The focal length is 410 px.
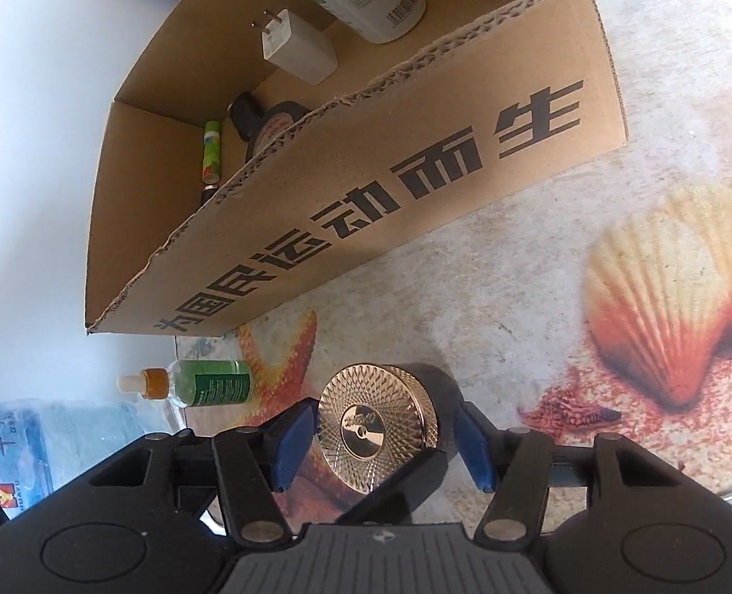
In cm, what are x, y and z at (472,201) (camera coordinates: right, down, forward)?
(4.7, -4.2, 17.7)

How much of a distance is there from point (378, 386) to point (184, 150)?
29.9 centimetres

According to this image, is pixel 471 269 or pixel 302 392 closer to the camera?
pixel 471 269

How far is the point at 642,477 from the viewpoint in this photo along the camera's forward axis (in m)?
0.07

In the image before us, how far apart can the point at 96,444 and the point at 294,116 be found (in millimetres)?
525

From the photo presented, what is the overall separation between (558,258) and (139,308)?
0.21m

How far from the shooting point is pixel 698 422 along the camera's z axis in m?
0.12

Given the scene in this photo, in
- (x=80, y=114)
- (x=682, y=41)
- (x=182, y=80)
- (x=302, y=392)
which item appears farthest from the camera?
(x=80, y=114)

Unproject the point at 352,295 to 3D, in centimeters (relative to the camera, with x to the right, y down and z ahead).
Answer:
(-0.7, -0.1, 23.2)

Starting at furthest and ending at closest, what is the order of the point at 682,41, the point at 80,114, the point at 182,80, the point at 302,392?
the point at 80,114
the point at 182,80
the point at 302,392
the point at 682,41

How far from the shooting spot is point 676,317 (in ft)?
0.42

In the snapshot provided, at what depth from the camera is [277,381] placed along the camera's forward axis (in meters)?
0.27

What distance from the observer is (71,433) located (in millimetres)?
465

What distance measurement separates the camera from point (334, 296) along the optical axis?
0.788 feet

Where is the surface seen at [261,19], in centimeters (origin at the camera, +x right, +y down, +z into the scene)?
(-8.1, -21.0, 25.6)

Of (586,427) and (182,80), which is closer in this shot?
(586,427)

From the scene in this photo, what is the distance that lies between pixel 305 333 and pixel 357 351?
43 millimetres

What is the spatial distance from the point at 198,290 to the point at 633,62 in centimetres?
24.4

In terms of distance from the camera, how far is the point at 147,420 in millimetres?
559

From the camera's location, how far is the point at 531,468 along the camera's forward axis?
7.4 centimetres

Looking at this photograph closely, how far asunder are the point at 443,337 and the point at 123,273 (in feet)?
0.73

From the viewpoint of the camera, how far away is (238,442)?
0.09 m

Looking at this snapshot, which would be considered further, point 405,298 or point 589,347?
point 405,298
